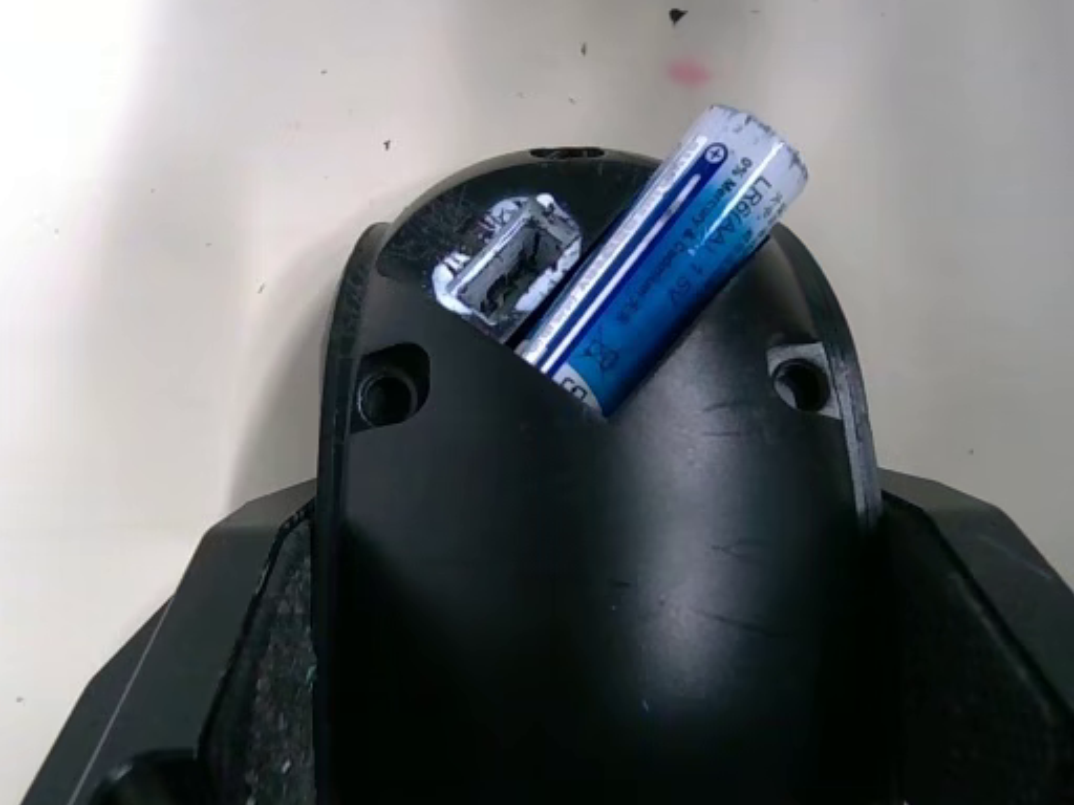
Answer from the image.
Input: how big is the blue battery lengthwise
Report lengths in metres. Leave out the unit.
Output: 0.033
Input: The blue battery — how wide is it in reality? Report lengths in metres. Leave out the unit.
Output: 0.012
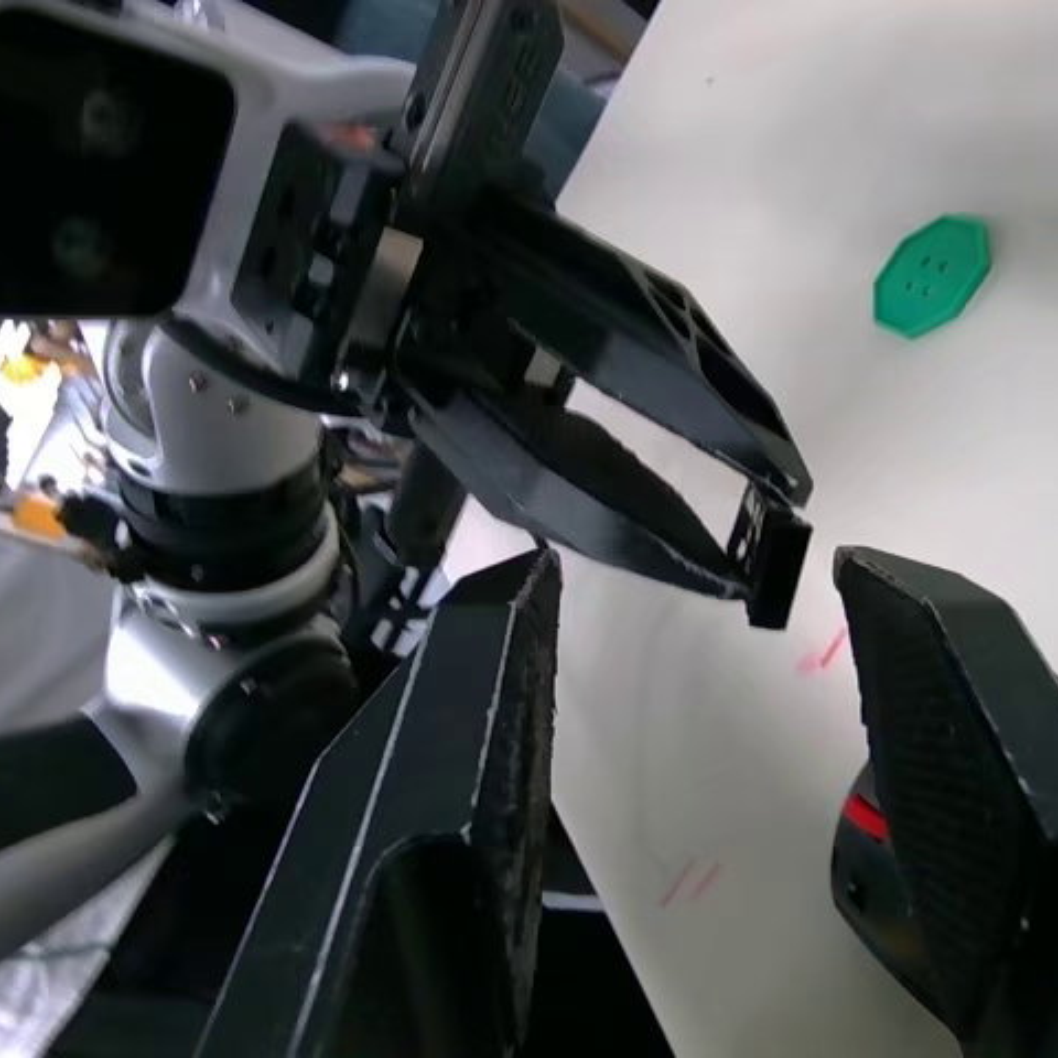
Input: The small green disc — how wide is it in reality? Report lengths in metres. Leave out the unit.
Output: 0.045
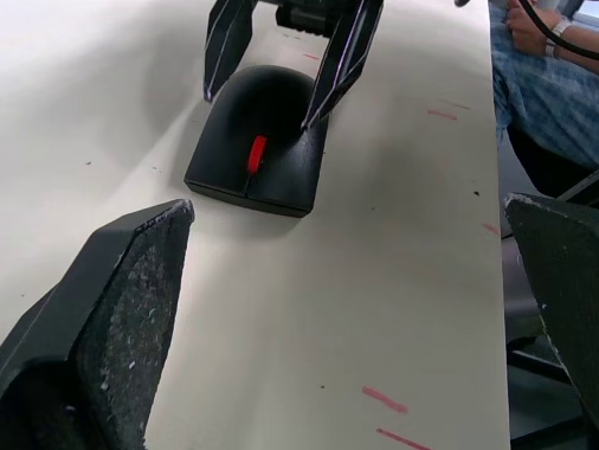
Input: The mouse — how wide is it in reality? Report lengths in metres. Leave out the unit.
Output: 0.057
